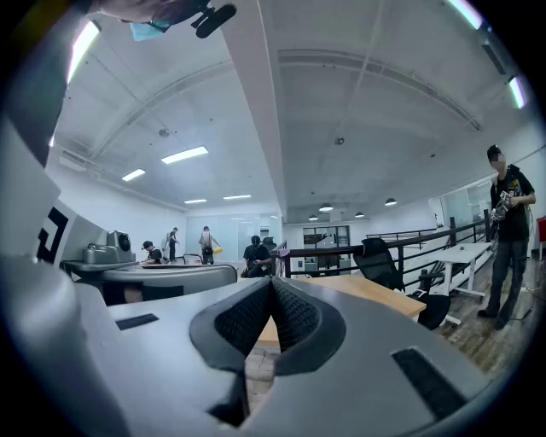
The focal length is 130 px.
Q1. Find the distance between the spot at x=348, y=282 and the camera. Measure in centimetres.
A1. I'd estimate 95 centimetres.

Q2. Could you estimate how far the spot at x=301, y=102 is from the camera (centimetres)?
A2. Somewhere near 197 centimetres.

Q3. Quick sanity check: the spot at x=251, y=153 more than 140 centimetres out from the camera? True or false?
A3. True.

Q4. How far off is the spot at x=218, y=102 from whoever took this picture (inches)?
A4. 77 inches from the camera.

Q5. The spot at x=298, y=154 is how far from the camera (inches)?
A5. 136 inches from the camera.

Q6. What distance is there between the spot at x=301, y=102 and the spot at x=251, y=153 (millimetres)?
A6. roughly 1974 millimetres

